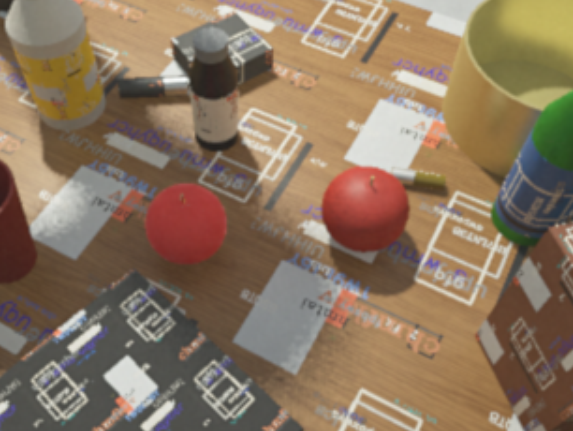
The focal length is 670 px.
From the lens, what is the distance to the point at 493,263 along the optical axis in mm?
602

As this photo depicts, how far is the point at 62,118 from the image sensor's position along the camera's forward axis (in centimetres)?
65.4

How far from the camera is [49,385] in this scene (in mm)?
463

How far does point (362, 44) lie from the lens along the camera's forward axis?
0.75 metres

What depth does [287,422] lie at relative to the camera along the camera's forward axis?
45.7 centimetres

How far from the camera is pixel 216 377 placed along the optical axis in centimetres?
47.2
